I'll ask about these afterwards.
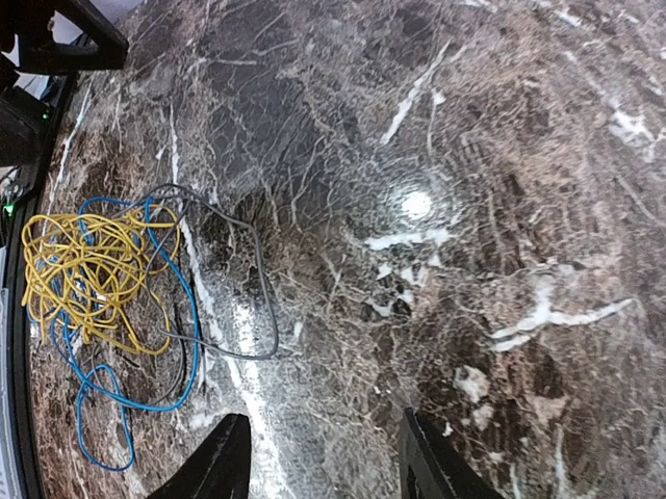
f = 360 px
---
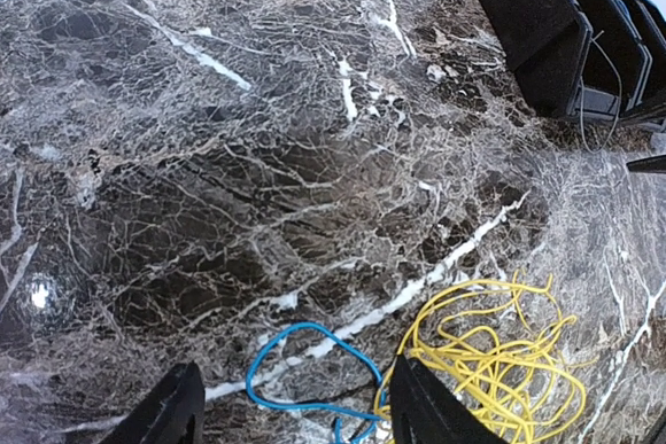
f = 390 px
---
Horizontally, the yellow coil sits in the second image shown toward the right.
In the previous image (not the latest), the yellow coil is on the left.
